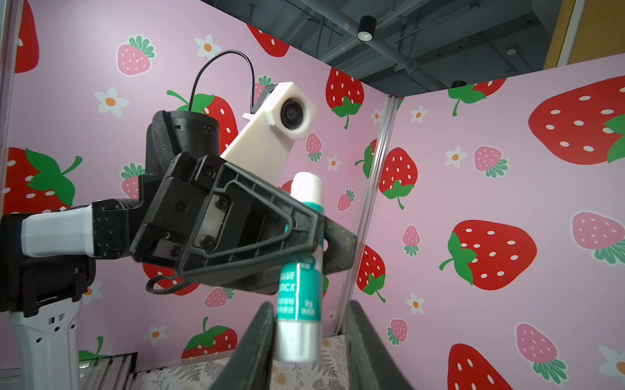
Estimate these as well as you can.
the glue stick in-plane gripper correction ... 0.4 cm left, 1.3 cm up
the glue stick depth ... 8.9 cm
